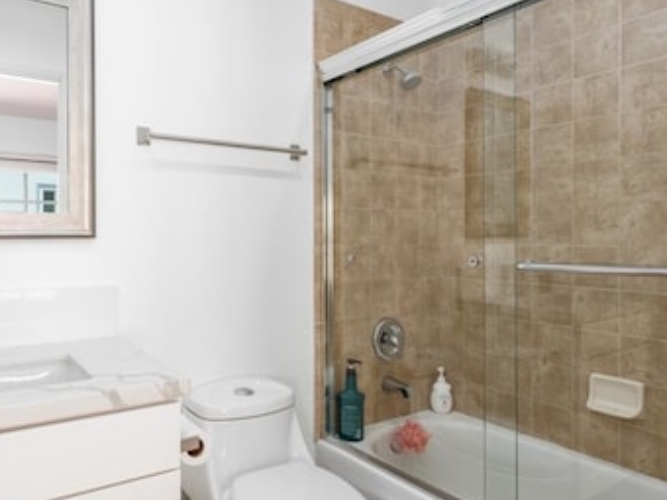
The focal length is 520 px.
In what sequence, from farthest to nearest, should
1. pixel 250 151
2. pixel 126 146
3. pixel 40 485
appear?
pixel 250 151 > pixel 126 146 > pixel 40 485

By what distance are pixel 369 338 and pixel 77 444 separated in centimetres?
132

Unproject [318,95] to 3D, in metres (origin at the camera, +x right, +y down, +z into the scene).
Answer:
(-0.07, -0.60, 2.05)

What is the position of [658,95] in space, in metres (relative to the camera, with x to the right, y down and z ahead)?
(1.04, -0.51, 1.90)

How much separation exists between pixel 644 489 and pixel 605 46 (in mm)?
1495

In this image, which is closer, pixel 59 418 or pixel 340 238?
pixel 59 418

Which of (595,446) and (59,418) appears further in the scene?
(595,446)

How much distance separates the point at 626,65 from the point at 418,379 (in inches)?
52.1

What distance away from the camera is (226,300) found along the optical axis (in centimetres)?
177

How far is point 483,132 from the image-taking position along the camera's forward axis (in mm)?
1998

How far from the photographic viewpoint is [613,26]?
191 cm

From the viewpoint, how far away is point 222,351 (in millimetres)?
1760

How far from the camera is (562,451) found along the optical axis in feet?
6.59

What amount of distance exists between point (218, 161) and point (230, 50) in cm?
39

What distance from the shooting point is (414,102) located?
2.02 m

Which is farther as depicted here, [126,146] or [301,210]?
[301,210]

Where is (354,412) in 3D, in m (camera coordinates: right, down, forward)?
(0.06, 0.62, 2.00)

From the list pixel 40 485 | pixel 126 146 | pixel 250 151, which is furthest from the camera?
pixel 250 151

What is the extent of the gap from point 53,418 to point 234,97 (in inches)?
48.8

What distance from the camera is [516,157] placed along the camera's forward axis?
6.62 feet

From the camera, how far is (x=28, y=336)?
132 centimetres

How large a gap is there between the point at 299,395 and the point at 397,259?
647 millimetres

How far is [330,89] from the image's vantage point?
2056 millimetres
